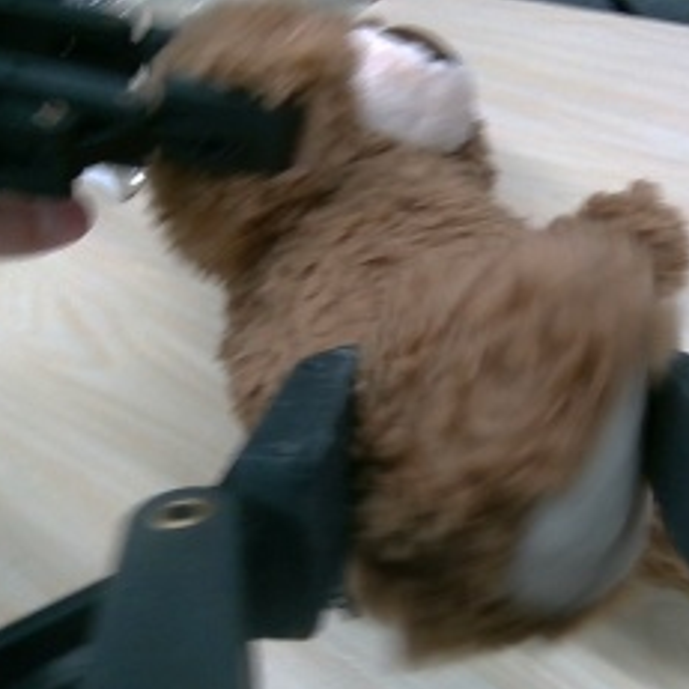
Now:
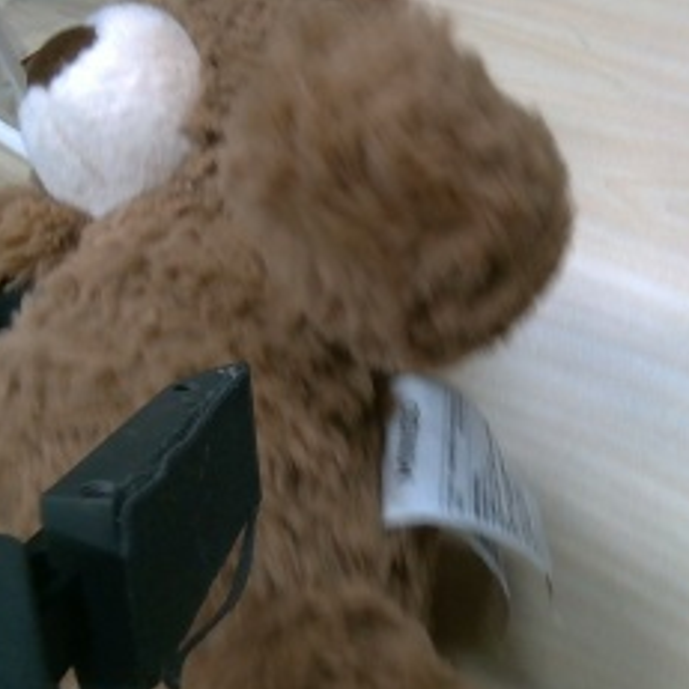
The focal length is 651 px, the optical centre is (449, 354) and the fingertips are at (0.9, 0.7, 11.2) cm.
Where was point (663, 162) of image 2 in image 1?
[596, 182]
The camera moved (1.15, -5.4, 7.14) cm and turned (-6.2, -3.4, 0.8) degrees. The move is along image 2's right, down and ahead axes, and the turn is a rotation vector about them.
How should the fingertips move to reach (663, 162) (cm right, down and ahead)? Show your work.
Match in image 1: (596, 182)
Lens distortion: small
Corrected for the turn = (596, 182) rotated by (6.2, 3.4, -0.8) degrees = (640, 98)
Disparity in y = 98 - 162 = -64 px
Pixels from centre = 98 - 354 = -256 px
Depth = (focal length * move down - pixels from centre * move ahead) / disparity = (651 * (-5.4) - (-256) * 7.14) / (-64) = (-3515.4 - (-1827.84)) / (-64) = -1687.56 / (-64) = 26.4 cm
Right of the camera = (x - centre x) * depth / focal length = (663 - 449) * 26.4 / 651 = 8.7 cm
Down from the camera = (y - centre y) * depth / focal length = (162 - 354) * 26.4 / 651 = -7.8 cm
Offset = (right, down, depth) - fingertips = (8.7, -7.8, 26.4) - (0.9, 0.7, 11.2) = (7.8, -8.5, 15.2) cm
Between the fingers? no
